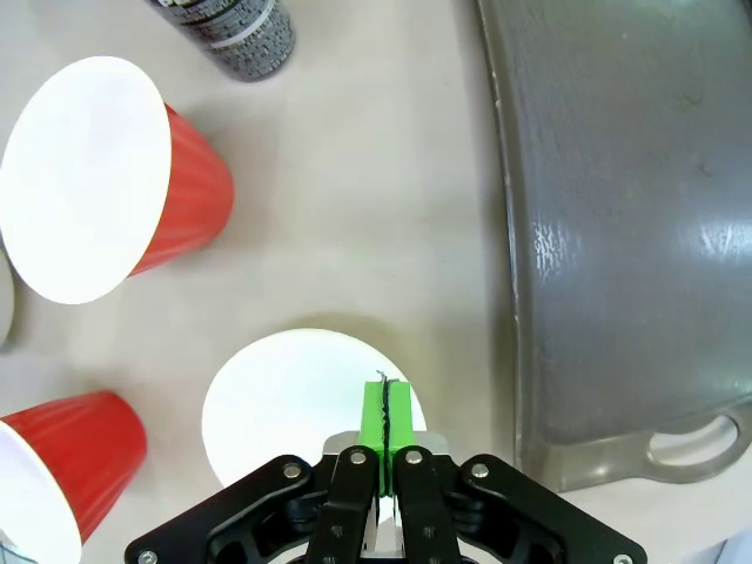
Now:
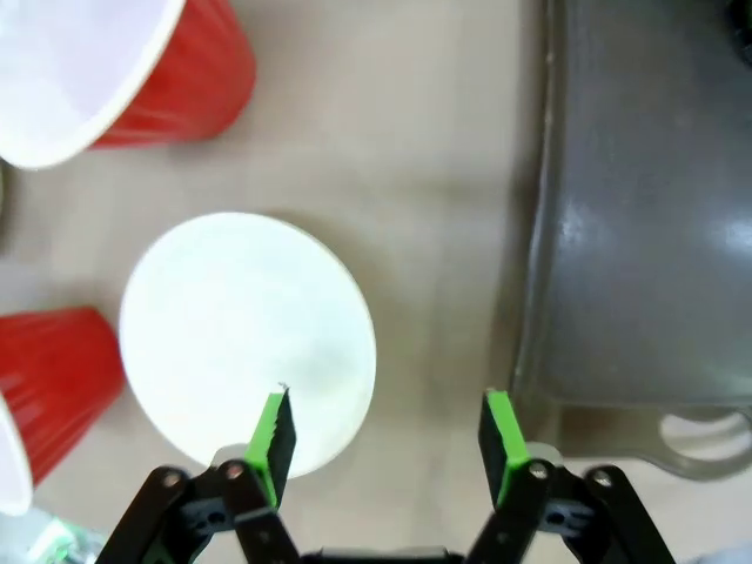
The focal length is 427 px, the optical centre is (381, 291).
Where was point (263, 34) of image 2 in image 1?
[237, 149]
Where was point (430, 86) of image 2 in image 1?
[384, 188]
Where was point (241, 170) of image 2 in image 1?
[231, 272]
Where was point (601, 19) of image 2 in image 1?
[531, 101]
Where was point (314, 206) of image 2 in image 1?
[296, 299]
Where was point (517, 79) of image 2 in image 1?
[458, 171]
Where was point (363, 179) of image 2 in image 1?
[335, 274]
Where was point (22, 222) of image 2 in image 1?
[38, 317]
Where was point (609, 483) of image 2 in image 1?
on the gripper
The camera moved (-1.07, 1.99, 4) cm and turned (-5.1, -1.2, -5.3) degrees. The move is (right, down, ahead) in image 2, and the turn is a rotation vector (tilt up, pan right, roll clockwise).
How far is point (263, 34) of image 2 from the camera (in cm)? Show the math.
Same point in image 1: (237, 149)
Lens distortion: too large to triangulate
Depth ≈ 18.4 cm
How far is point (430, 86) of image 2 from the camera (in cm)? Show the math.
Same point in image 1: (384, 188)
Lens distortion: too large to triangulate
Depth ≈ 18.5 cm
